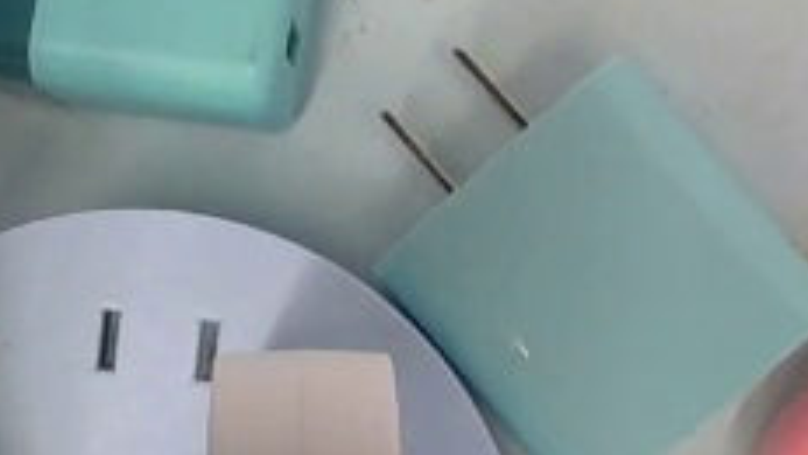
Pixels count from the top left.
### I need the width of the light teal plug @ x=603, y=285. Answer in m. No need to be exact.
Roughly 0.04 m.

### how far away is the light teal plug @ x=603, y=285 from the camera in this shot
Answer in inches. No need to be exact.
It's 7 in away.

